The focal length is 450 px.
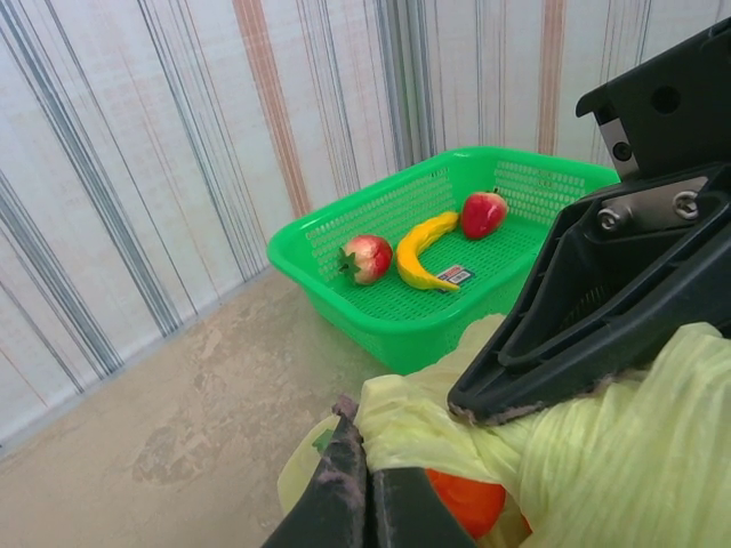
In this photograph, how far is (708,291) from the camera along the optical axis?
0.11 metres

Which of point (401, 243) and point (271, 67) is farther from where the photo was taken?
point (271, 67)

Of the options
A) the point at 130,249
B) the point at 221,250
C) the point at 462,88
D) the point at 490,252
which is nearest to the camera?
the point at 130,249

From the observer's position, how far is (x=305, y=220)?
538mm

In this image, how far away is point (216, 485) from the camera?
367mm

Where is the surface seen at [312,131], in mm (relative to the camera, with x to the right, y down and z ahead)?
(-77, -220, 702)

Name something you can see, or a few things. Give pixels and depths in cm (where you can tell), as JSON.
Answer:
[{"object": "banana", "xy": [410, 254], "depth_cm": 55.2}, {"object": "orange fruit", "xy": [466, 505]}]

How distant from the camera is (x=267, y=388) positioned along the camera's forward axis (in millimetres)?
450

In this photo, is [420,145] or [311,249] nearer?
[311,249]

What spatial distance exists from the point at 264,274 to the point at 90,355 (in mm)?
253

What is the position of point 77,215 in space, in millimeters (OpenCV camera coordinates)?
(-307, -61, 477)

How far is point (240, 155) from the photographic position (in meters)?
0.61

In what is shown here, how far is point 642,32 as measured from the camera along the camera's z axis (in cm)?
57.8

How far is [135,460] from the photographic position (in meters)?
0.40

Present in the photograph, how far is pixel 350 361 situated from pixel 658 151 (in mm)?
352

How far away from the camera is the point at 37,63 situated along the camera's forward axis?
423mm

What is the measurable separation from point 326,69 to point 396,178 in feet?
0.77

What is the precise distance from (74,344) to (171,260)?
0.14m
